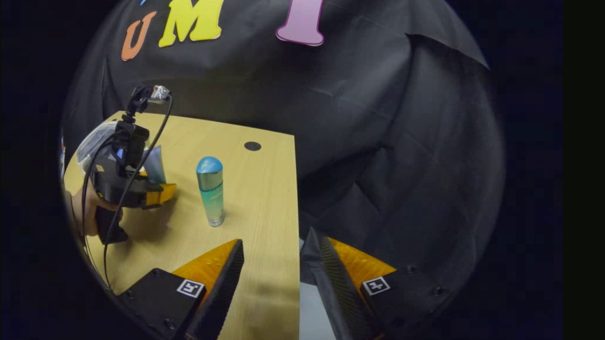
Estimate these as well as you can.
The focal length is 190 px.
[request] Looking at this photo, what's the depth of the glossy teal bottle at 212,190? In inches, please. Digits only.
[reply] 10.5
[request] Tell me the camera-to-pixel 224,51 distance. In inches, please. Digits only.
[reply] 21.0
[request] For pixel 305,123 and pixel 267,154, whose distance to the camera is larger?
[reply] pixel 305,123
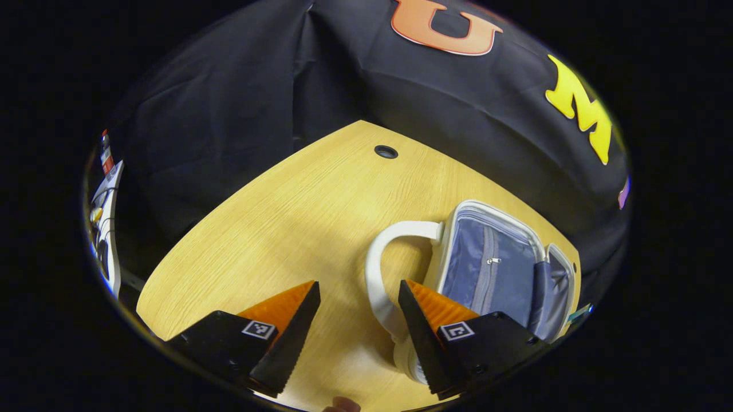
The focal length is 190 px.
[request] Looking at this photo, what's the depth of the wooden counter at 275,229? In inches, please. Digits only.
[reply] 7.3
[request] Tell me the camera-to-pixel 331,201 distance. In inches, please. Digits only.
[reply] 8.9
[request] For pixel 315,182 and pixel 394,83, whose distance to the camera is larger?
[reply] pixel 394,83
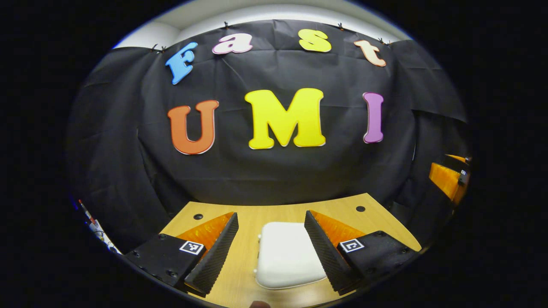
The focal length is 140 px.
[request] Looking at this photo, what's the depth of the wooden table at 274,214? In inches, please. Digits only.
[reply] 22.4
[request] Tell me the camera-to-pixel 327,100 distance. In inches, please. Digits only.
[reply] 18.9
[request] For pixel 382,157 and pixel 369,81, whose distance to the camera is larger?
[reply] pixel 382,157
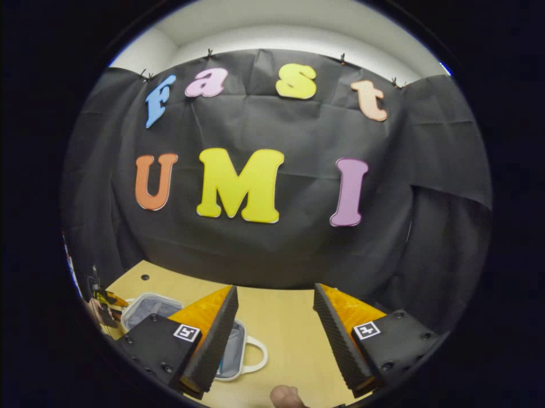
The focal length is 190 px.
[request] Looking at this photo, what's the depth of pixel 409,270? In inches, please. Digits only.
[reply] 30.4
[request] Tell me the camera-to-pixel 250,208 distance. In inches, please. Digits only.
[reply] 29.4
